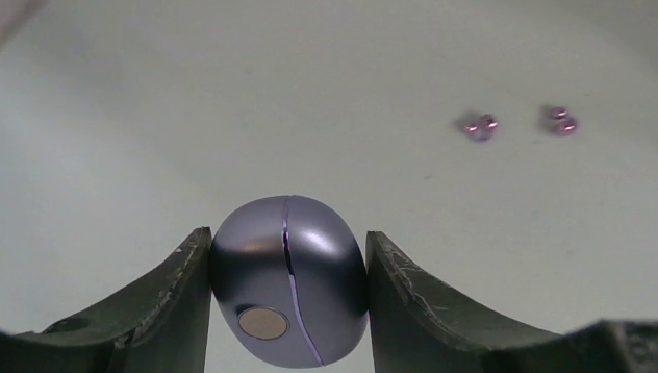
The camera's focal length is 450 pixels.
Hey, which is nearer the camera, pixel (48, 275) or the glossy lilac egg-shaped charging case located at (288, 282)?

The glossy lilac egg-shaped charging case located at (288, 282).

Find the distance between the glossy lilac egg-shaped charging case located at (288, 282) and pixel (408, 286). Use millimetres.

44 mm.

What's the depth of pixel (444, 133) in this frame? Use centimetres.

45 cm.

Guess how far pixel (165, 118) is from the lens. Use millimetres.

460 mm.

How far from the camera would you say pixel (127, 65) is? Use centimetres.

47 cm.

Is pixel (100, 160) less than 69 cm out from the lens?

Yes.

